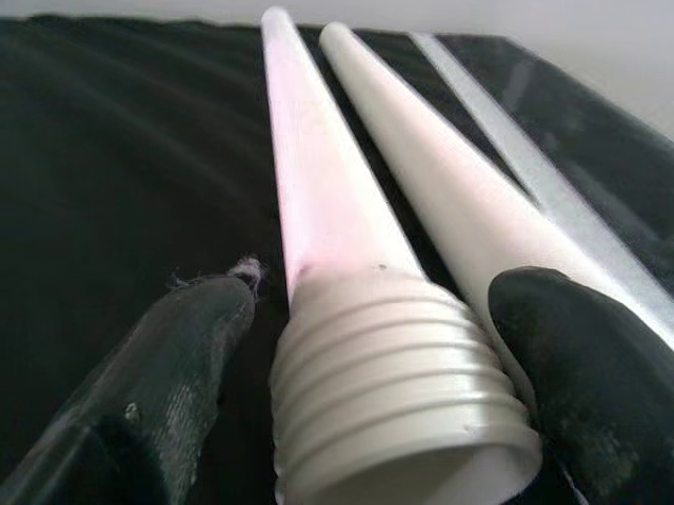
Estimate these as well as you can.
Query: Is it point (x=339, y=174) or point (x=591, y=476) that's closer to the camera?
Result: Point (x=591, y=476).
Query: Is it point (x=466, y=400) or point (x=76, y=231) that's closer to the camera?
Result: Point (x=466, y=400).
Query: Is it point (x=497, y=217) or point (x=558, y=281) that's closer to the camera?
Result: Point (x=558, y=281).
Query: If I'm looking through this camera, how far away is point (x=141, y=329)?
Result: 6.8 cm.
